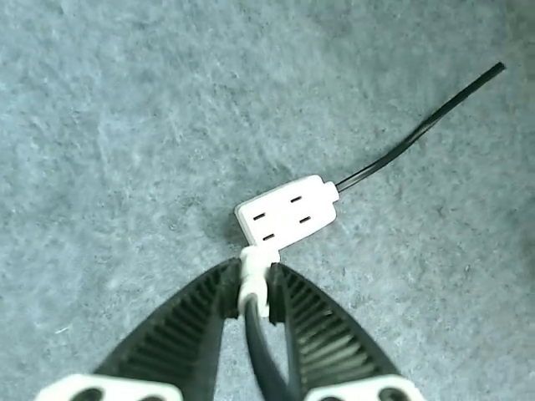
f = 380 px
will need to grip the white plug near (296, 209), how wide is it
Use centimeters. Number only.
3.0
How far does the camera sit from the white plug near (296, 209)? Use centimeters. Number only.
19.9
